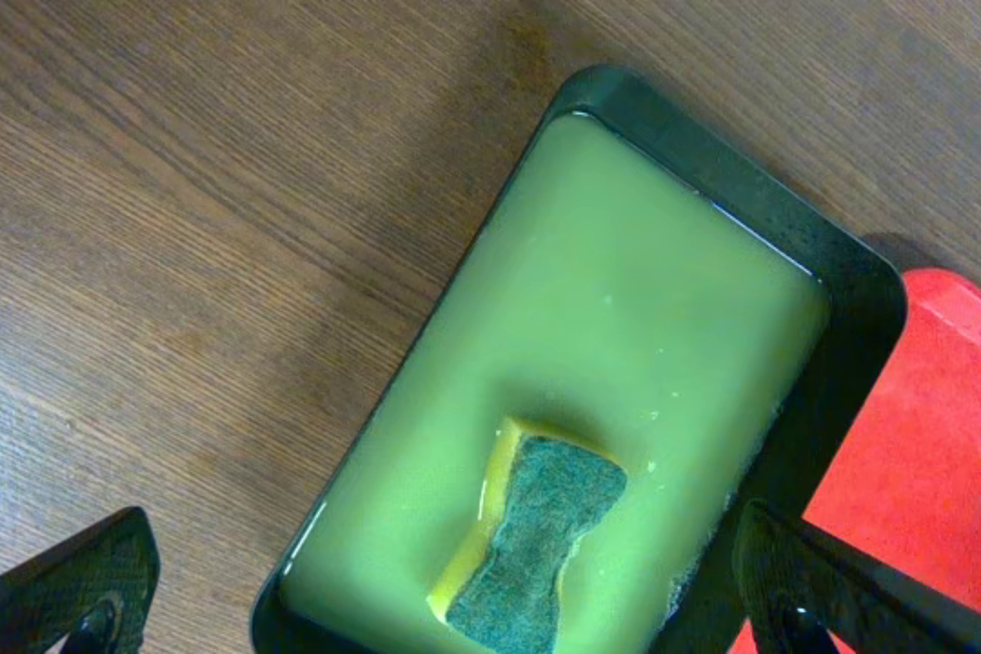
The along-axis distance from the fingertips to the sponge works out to 0.123m.
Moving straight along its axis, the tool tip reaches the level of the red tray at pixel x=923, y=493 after 0.172m.
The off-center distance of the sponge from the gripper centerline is 0.044m right.
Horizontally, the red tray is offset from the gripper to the right.
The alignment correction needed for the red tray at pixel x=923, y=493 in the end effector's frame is 0.254m right and 0.145m down.
